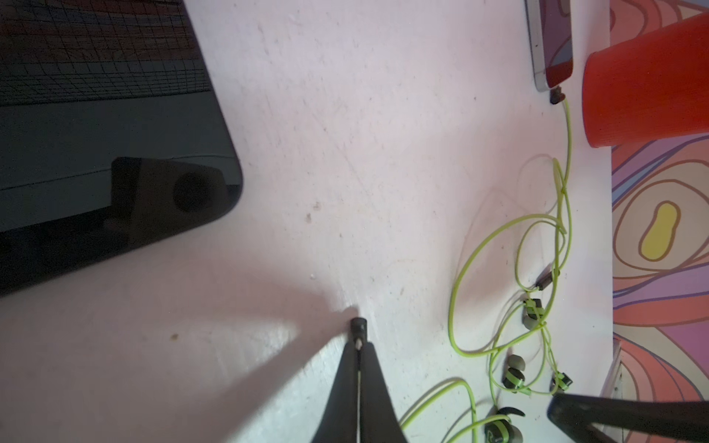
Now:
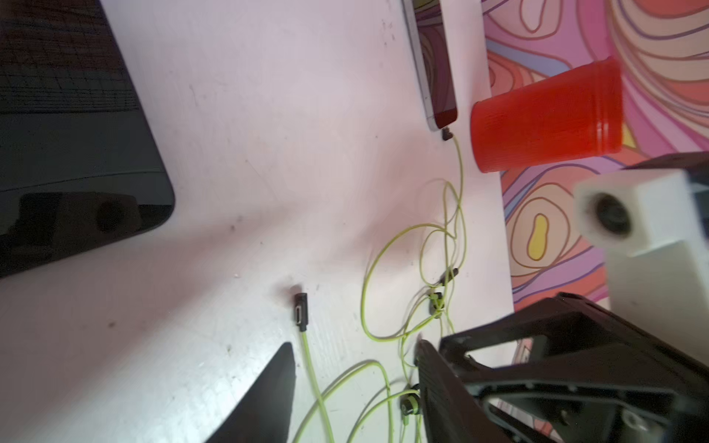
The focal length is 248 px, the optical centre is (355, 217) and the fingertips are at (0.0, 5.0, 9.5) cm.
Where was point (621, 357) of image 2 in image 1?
out of view
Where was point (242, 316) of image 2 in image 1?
[318, 326]
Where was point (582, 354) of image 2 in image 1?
out of view
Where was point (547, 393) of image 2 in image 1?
out of view
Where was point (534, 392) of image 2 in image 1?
out of view
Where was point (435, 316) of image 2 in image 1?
[533, 330]
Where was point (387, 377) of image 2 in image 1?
[473, 398]
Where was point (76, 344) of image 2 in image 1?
[135, 361]
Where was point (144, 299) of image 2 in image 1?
[210, 305]
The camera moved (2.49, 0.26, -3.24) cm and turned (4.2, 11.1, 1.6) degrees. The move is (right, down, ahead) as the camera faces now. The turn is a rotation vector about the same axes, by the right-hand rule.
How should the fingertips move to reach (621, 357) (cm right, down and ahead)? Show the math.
Same point in image 1: out of view, so can't triangulate
Estimated depth ≈ 11.0 cm
Right of the camera ≈ 11.9 cm
Down from the camera ≈ 5.8 cm
From the fingertips = (right, down, depth) - fingertips = (11.9, 5.8, 11.0) - (0.0, 5.0, 9.5) = (11.9, 0.8, 1.5) cm
Would the fingertips close on that exact spot? no
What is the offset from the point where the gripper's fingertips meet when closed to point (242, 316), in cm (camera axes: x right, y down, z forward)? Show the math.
Same point in image 1: (318, 326)
Lens distortion: small
With the camera's turn undone = (318, 326) rotated by (-4.2, -11.1, -1.6) degrees = (268, 356)
Parallax in y = 356 - 316 = 40 px
Pixels from centre = 356 - 217 = 139 px
Depth = (focal length * move down - pixels from centre * move ahead) / parallax = (248 * 0.26 - 139 * (-3.24)) / 40 = (64.48 - (-450.36)) / 40 = 514.84 / 40 = 12.9 cm
Right of the camera ≈ -5.9 cm
Down from the camera ≈ 4.8 cm
From the fingertips = (right, down, depth) - fingertips = (-5.9, 4.8, 12.9) - (0.0, 5.0, 9.5) = (-5.9, -0.2, 3.4) cm
Would the fingertips close on that exact spot? no
